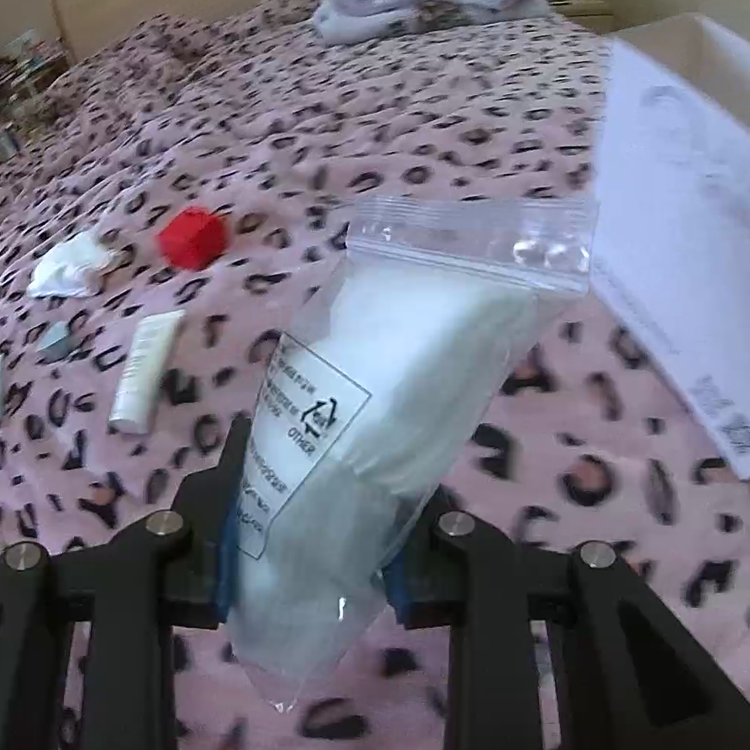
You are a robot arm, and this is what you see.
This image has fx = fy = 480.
Q1. How far should the jaws open to grab the red block near (x=194, y=238)? Round it. Reply in plain English.
A1. To fit around the red block near (x=194, y=238), the fingers should spread 7 cm.

Q2. Please give distance of the small tube near (x=156, y=332) from the red block near (x=194, y=238). Round it. Reply in plain English.
A2. The segment joining the small tube near (x=156, y=332) and the red block near (x=194, y=238) has a length of 11 cm.

Q3. What's the depth of the red block near (x=194, y=238) in this frame? Round it. Reply in plain English.
A3. The red block near (x=194, y=238) is at a depth of 44 cm.

